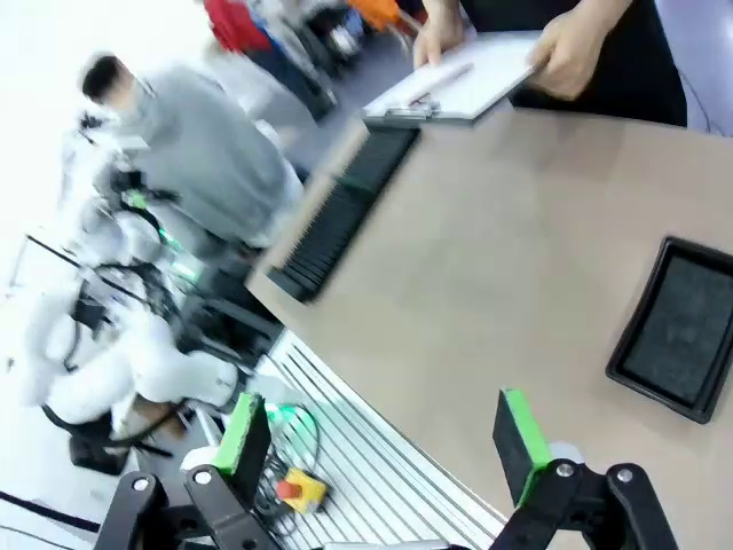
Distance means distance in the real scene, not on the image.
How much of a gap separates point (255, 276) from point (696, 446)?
104.0 centimetres

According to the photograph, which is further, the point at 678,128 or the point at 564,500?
the point at 678,128

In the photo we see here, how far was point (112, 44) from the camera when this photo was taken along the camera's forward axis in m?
3.417

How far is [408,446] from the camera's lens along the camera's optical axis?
728 mm

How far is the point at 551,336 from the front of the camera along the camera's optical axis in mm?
497

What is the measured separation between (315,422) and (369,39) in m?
3.999

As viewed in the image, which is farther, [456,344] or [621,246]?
[456,344]

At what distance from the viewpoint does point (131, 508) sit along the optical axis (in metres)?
0.077

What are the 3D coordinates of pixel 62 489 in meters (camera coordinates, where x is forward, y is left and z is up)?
(2.428, 2.545, -1.725)

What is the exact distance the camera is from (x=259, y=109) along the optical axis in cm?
472.8

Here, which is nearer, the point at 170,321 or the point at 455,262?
the point at 455,262

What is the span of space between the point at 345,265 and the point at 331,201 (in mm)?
200

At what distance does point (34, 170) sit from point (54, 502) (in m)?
3.475

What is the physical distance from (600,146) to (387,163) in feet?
1.510

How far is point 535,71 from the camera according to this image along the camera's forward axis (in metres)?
0.435

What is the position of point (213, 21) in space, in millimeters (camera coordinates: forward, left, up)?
(2652, 1227, 2079)

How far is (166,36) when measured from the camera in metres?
3.739

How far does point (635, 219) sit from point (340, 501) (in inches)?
29.39

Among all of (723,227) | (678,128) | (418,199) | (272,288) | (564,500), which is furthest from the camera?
(272,288)

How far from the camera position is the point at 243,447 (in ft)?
0.366

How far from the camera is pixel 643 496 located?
72mm

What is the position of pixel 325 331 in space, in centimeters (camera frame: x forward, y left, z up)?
(80.0, 8.2, -9.6)

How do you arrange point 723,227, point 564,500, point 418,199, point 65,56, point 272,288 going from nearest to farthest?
point 564,500, point 723,227, point 418,199, point 272,288, point 65,56
